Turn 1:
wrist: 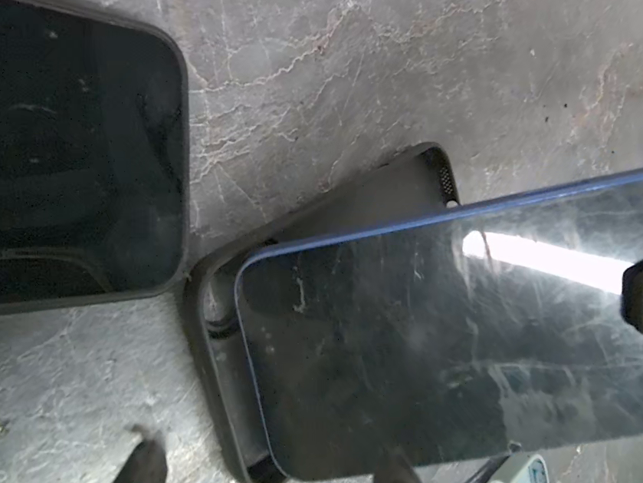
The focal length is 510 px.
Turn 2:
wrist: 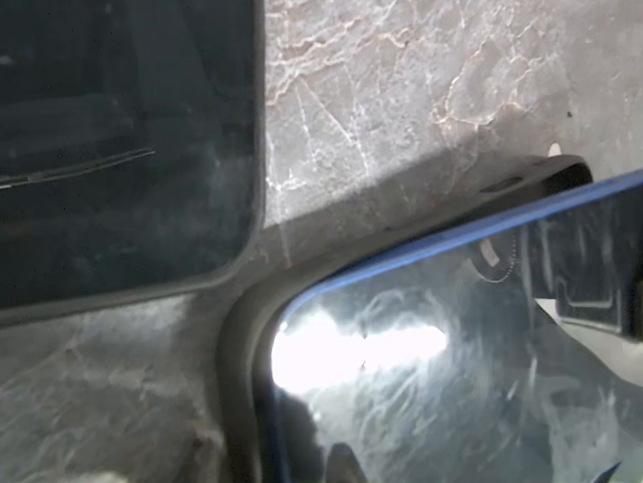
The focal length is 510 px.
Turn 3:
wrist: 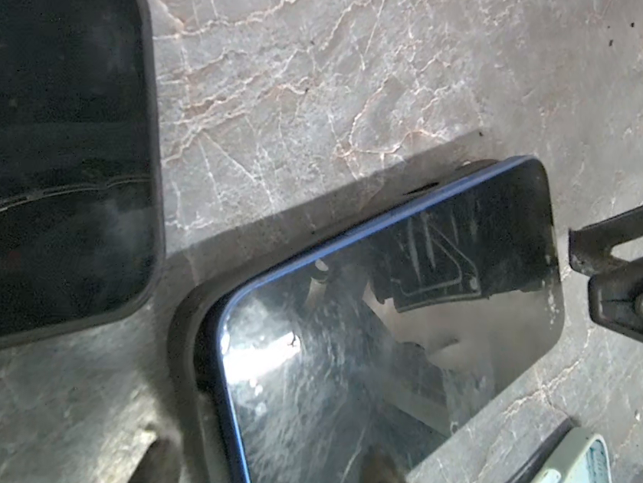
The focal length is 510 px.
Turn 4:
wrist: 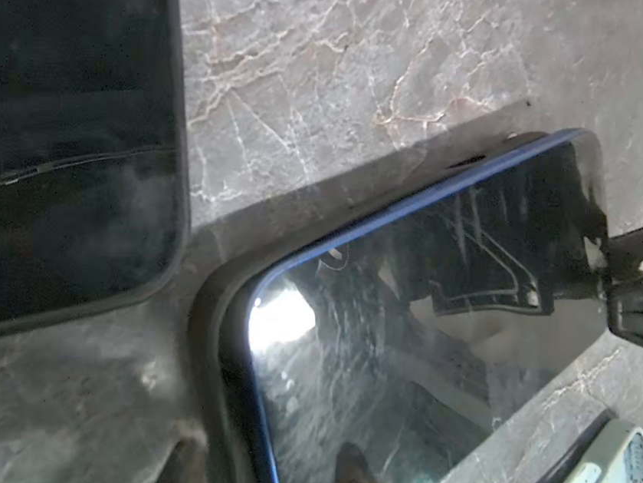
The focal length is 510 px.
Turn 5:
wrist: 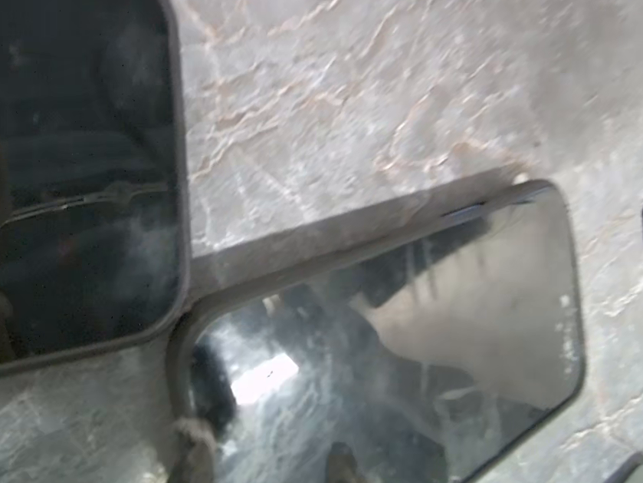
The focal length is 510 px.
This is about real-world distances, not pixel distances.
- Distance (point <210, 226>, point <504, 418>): 113 mm
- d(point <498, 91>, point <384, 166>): 59 mm
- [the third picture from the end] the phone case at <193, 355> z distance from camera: 120 mm
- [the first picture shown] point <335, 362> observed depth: 159 mm
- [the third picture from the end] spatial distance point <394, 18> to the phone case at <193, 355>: 122 mm
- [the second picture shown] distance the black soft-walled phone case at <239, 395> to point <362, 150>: 60 mm
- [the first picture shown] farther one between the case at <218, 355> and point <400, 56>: Point <400, 56>
